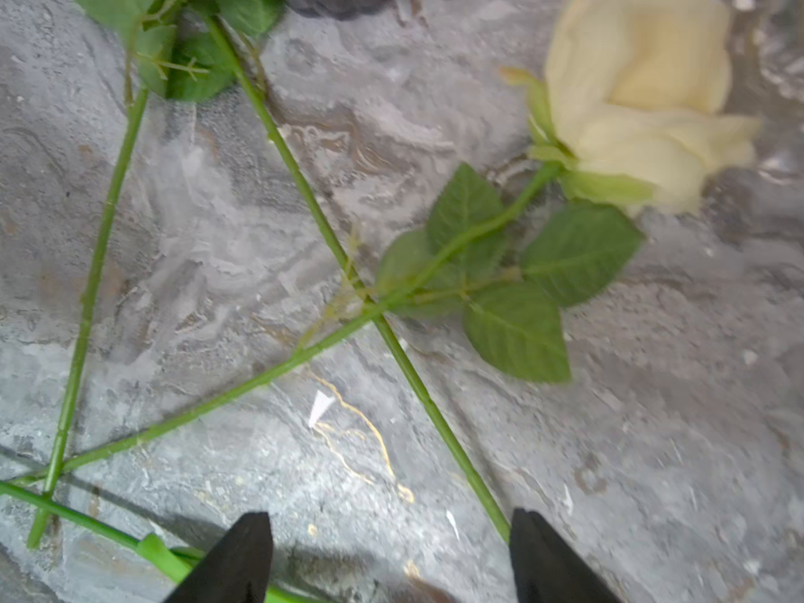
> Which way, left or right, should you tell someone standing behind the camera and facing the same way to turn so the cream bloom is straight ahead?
right
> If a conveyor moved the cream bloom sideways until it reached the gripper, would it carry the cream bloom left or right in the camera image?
left
